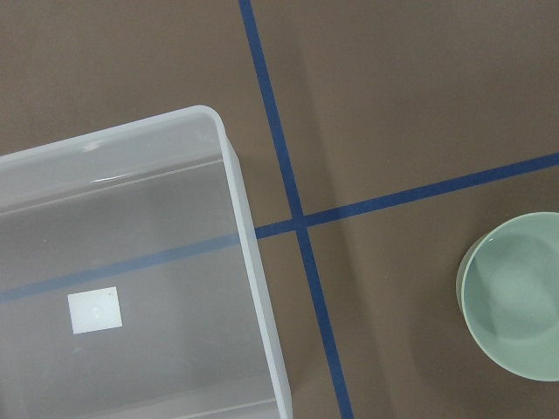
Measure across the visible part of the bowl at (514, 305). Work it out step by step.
Actual size: about 12.1 cm
Edges: (507, 222), (507, 370)
Apparent size = 370 - 222 = 148 px
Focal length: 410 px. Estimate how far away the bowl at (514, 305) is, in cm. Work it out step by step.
Distance from the camera = focal length * actual size / apparent size = 410 * 12.1 / 148 = 33.5 cm
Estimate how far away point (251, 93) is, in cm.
38.2
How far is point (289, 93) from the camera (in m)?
0.381
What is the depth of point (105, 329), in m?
0.368
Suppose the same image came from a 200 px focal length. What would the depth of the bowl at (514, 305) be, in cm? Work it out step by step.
Distance from the camera = focal length * actual size / apparent size = 200 * 12.1 / 148 = 16.4 cm
